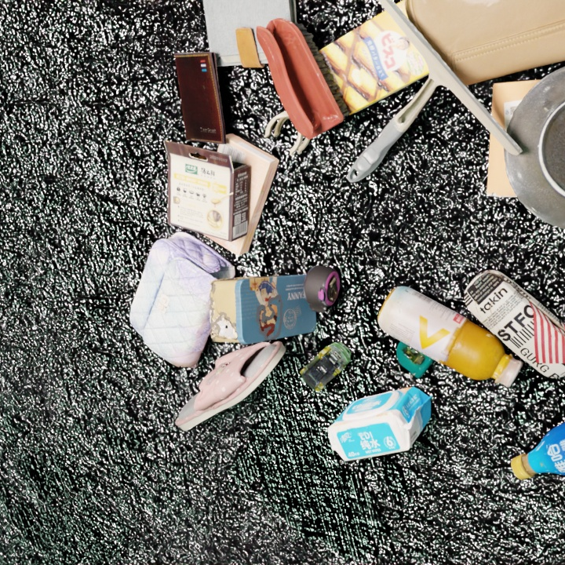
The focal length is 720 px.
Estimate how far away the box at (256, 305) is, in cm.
98.7
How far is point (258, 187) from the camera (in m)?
1.02
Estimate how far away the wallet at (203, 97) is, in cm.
99.2
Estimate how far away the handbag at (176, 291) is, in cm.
112.1
